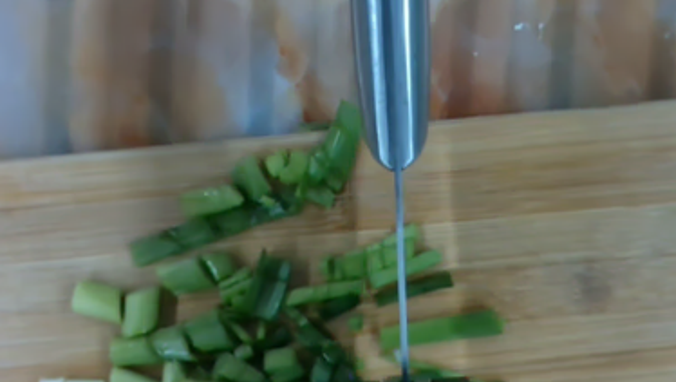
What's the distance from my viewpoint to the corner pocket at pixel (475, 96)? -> no corner pocket in this image
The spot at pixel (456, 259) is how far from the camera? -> 31.3 cm
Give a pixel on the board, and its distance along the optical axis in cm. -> (624, 257), 30.6 cm
